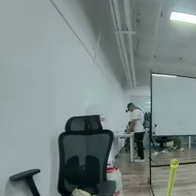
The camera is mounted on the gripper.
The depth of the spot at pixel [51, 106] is 128 centimetres.
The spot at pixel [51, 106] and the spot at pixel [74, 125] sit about 29 centimetres from each other.
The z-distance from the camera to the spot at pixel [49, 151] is 111 centimetres.
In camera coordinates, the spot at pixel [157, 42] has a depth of 369 centimetres.
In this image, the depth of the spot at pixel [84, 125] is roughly 119 centimetres.
